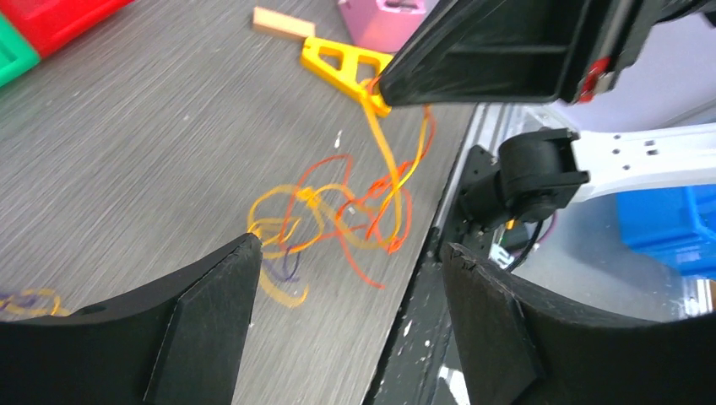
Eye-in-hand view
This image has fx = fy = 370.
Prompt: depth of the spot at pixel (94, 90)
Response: 33.4 centimetres

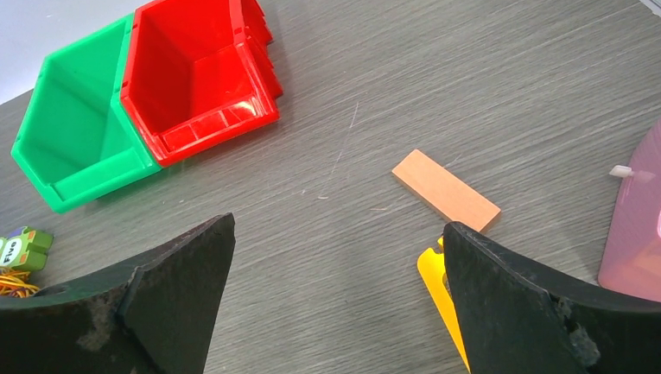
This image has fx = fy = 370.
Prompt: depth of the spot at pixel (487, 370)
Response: 10.3 centimetres

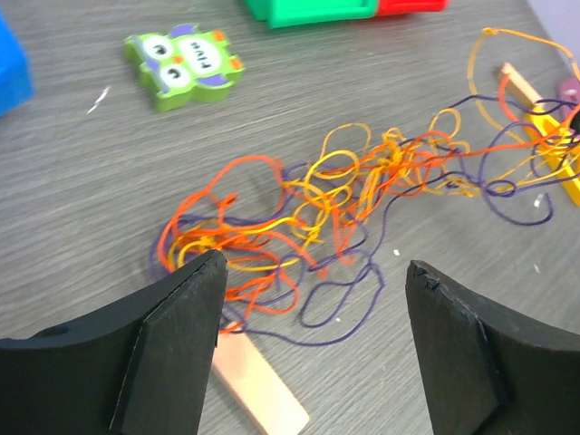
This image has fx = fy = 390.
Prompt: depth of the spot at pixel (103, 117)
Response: 25.8 centimetres

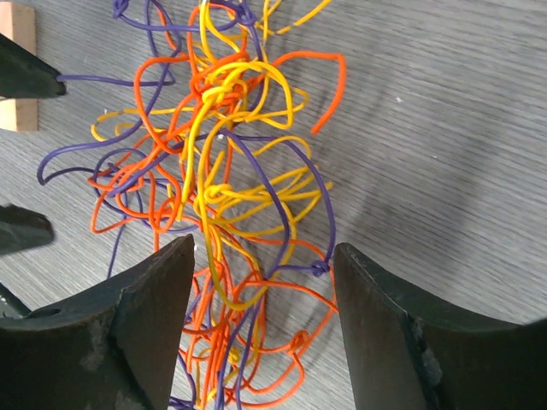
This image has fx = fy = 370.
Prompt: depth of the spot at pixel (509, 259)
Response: 13.3 centimetres

